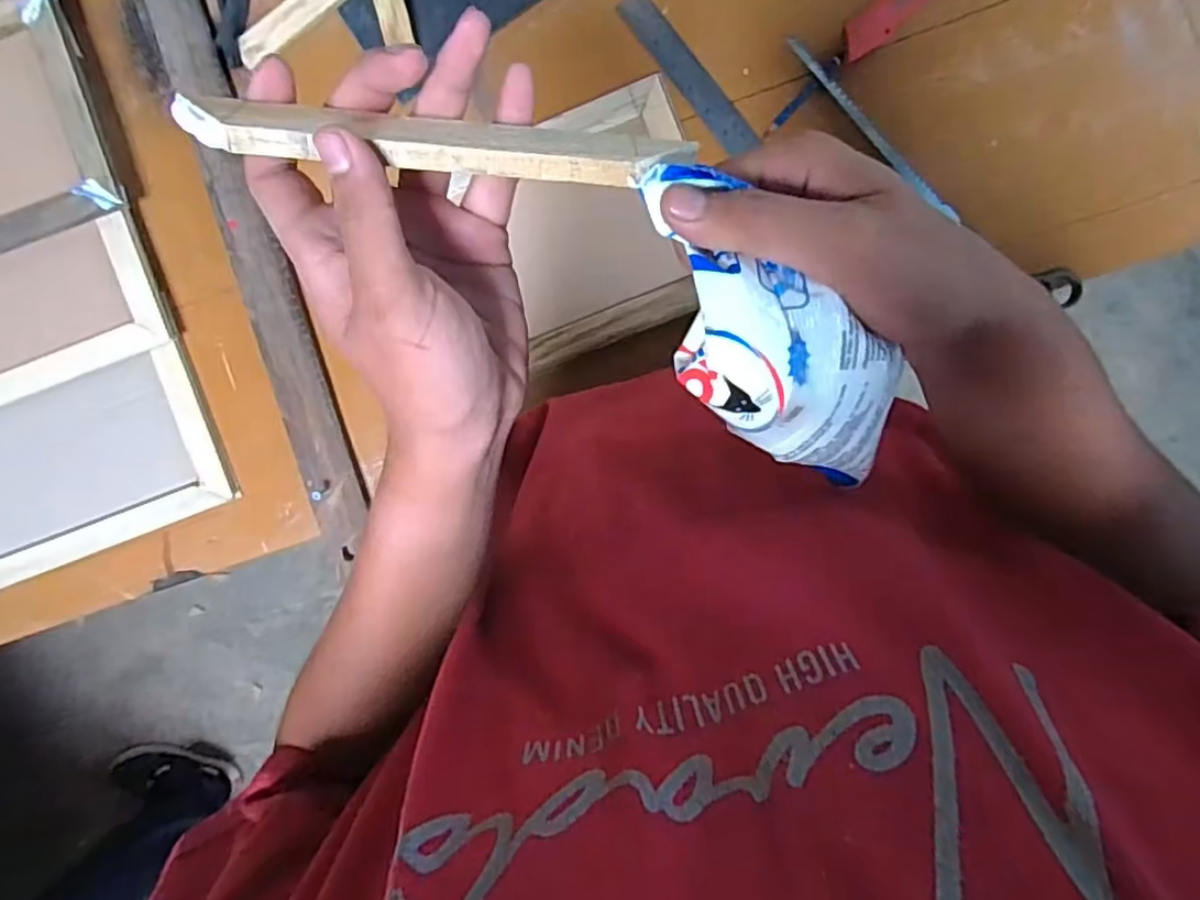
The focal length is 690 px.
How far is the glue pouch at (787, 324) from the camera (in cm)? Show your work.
Edges: (638, 188), (878, 452)
Actual size ≈ 13.2 cm
Size in the image = sqrt((878 - 638)^2 + (452 - 188)^2) = 357 px
Depth = focal length * actual size / size in the image = 690 * 13.2 / 357 = 25.5 cm
